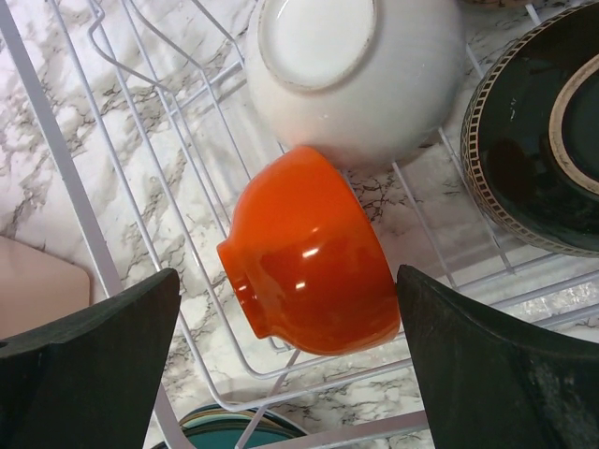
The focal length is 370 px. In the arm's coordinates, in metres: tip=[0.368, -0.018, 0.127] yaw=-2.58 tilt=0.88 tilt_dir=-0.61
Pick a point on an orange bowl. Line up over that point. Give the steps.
Orange bowl: pixel (302, 257)
Where the gripper would land: (291, 273)
Gap right in the image ≈ 0.005 m
Gap up in the image ≈ 0.006 m
Image right, in the arm's axes = (cos(yaw), sin(yaw)) = (cos(-2.58), sin(-2.58)) = (-0.846, -0.533)
Image up, in the arm's axes = (-sin(yaw), cos(yaw)) = (0.533, -0.846)
Move = gap right × image right + gap up × image up = 0.005 × (-0.846, -0.533) + 0.006 × (0.533, -0.846) = (-0.001, -0.008) m
New position = tip + move = (0.368, -0.018) + (-0.001, -0.008) = (0.367, -0.026) m
Length of the move = √((-0.001)² + (-0.008)²) = 0.008 m
Lined up before the move (within 0.02 m)? 0.008 < 0.02, so yes
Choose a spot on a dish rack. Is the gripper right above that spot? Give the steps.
Dish rack: pixel (408, 423)
Where the gripper would land: (291, 273)
Gap right in the image ≈ 0.049 m
Gap up in the image ≈ -0.052 m
Image right, in the arm's axes = (cos(yaw), sin(yaw)) = (cos(-2.58), sin(-2.58)) = (-0.846, -0.533)
Image up, in the arm's axes = (-sin(yaw), cos(yaw)) = (0.533, -0.846)
Move = gap right × image right + gap up × image up = 0.049 × (-0.846, -0.533) + (-0.052) × (0.533, -0.846) = (-0.069, 0.018) m
New position = tip + move = (0.368, -0.018) + (-0.069, 0.018) = (0.299, 0.000) m
Length of the move = √((-0.069)² + 0.018²) = 0.071 m
Lined up (within 0.02 m)? 0.071 ≥ 0.02, so no
